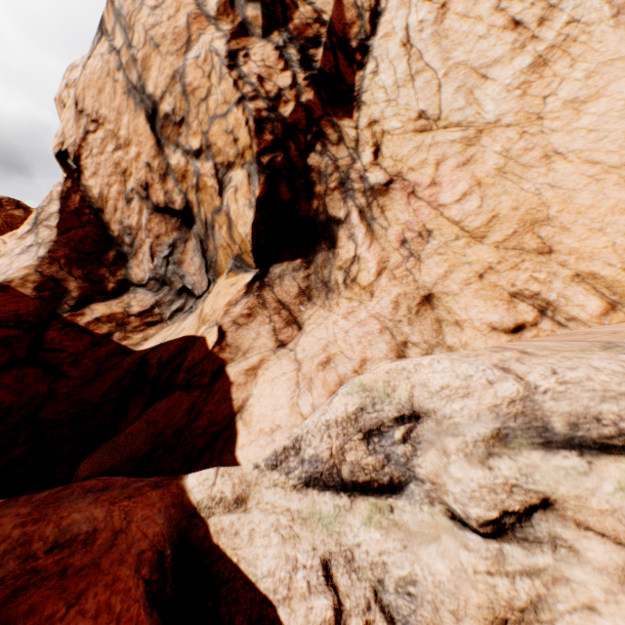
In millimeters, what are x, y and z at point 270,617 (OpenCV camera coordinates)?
(-489, 3515, 3600)

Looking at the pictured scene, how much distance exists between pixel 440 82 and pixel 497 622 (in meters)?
14.4

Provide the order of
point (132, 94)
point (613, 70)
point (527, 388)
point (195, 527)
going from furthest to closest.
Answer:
point (132, 94), point (613, 70), point (195, 527), point (527, 388)

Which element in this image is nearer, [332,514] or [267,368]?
[332,514]

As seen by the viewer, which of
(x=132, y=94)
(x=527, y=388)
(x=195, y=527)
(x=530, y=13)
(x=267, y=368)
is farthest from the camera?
(x=132, y=94)

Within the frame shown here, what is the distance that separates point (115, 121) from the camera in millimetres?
14250

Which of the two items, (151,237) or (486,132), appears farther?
(151,237)

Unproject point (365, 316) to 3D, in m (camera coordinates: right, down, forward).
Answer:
(1.43, 0.12, 8.40)

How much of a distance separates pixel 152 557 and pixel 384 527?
2855mm

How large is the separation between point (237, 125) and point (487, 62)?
9126 mm

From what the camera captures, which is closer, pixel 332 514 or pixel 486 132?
pixel 332 514

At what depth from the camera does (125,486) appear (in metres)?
4.27

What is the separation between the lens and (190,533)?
14.0ft

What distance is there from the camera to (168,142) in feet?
41.9

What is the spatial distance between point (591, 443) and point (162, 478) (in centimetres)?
550

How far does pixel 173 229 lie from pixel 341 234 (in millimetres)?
7522

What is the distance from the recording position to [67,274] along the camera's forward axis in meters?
13.2

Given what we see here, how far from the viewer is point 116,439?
22.8ft

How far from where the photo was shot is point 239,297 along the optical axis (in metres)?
9.92

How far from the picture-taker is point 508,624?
306 centimetres

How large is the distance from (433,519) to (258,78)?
528 inches

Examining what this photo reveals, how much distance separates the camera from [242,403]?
712 cm

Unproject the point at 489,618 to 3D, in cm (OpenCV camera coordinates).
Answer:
(180, 311, 318)
